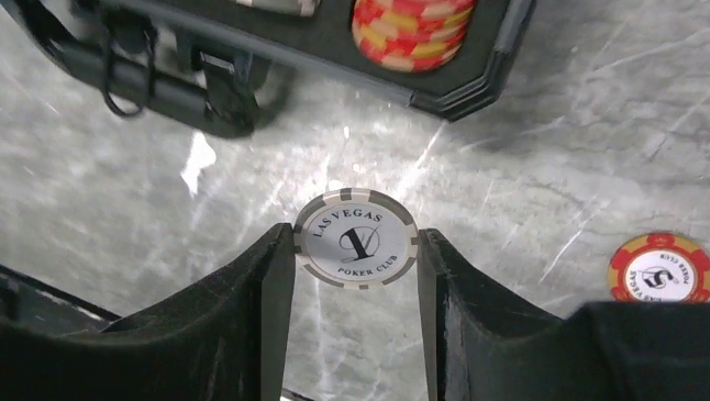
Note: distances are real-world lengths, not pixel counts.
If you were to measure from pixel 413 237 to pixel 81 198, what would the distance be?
0.24 meters

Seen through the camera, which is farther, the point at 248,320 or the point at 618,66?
the point at 618,66

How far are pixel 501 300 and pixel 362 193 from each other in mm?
62

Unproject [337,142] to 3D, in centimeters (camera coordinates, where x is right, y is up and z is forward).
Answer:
(-0.8, 2.8, 23.2)

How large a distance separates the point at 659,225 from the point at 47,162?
0.34 metres

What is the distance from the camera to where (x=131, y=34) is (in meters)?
0.22

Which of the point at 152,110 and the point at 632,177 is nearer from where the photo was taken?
the point at 632,177

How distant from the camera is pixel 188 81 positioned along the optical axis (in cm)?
23.1

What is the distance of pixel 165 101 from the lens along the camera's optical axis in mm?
232

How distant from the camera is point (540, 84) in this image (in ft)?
0.63

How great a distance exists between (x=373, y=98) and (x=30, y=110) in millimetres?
222

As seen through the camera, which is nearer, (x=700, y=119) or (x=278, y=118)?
(x=700, y=119)

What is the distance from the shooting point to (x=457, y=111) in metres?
0.16

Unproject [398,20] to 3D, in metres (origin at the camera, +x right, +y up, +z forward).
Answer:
(0.014, 0.057, 0.148)

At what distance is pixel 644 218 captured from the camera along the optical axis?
0.634 ft

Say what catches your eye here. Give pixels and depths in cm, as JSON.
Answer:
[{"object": "red-yellow chip", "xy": [662, 268], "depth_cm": 19.4}, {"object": "grey-white poker chip", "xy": [356, 238], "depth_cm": 14.9}]

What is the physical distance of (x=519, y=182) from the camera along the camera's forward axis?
0.21 m

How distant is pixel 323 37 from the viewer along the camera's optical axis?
0.541 ft
